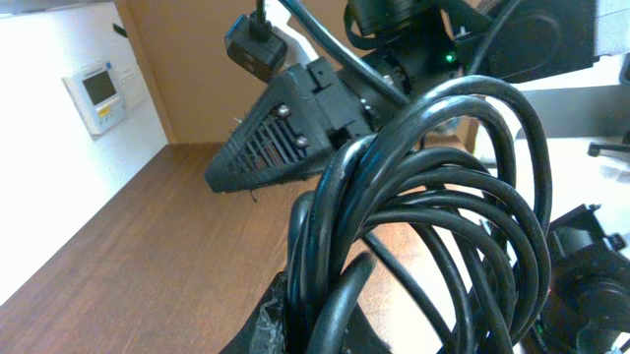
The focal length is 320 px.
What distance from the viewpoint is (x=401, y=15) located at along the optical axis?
0.22 meters

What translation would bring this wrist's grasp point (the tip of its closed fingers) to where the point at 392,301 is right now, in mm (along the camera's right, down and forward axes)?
(107, 137, 344)

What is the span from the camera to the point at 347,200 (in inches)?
3.00

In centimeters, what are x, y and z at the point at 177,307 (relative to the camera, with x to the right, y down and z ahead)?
(-19.7, 18.6, 45.5)

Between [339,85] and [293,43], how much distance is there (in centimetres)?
6.3

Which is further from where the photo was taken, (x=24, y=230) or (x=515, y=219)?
(x=24, y=230)

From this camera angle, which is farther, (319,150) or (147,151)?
(147,151)

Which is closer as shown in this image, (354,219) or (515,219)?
(354,219)

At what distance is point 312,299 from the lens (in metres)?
0.07

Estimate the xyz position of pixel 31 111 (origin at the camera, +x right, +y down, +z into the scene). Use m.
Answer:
(-0.483, -0.113, 0.539)

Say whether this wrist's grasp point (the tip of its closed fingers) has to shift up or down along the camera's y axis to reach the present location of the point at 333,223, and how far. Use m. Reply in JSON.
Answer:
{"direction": "up", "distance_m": 0.023}

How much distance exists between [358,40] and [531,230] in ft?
0.60

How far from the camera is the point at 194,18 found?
74.7 centimetres

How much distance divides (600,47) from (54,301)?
0.69 meters

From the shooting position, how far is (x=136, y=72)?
2.607 feet

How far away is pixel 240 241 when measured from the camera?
0.56 m

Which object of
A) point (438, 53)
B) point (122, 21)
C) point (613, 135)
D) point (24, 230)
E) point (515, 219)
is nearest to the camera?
point (515, 219)

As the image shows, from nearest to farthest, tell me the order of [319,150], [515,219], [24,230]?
[515,219], [319,150], [24,230]

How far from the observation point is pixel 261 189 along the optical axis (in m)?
0.69

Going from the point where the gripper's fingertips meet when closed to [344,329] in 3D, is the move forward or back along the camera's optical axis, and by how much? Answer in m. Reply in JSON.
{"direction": "back", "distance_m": 0.032}

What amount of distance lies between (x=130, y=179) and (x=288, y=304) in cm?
82.3

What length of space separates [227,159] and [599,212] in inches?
12.87

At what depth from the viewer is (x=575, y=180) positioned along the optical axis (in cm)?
216.1

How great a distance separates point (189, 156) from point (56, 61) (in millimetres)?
339

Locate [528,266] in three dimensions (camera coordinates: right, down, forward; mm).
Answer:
(72, 30, 108)

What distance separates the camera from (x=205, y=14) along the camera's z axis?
0.74 meters

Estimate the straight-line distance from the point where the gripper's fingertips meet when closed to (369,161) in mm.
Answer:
44
